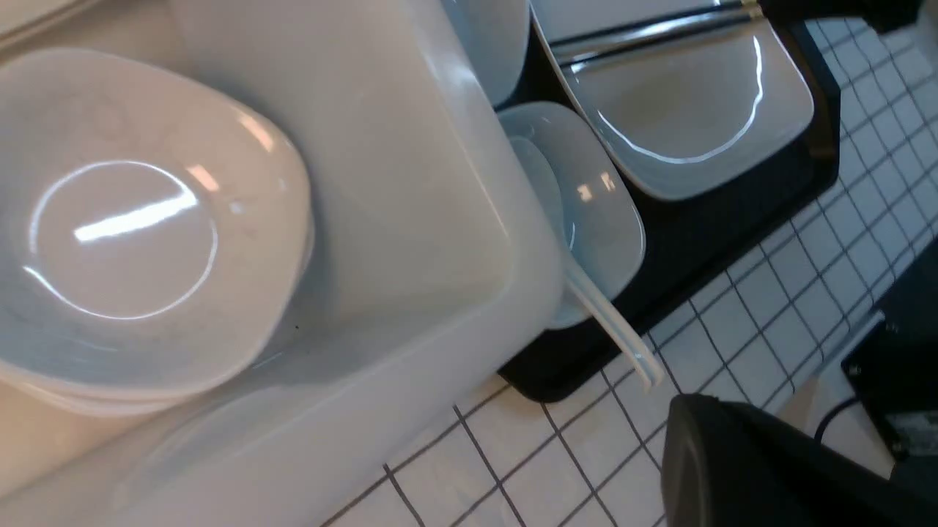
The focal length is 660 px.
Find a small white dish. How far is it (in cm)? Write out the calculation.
Position in the image: (154, 181)
Edge pixels: (155, 68), (155, 400)
Size in the image = 400 − 68 = 332 px
Actual size ≈ 12.4 cm
Distance = focal length × actual size / size in the image = 660 × 12.4 / 332 = 24.7 cm
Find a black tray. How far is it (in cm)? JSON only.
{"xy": [705, 229], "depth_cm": 47.8}
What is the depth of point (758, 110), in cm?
54.2
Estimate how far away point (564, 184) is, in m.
0.42
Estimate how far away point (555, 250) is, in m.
0.23
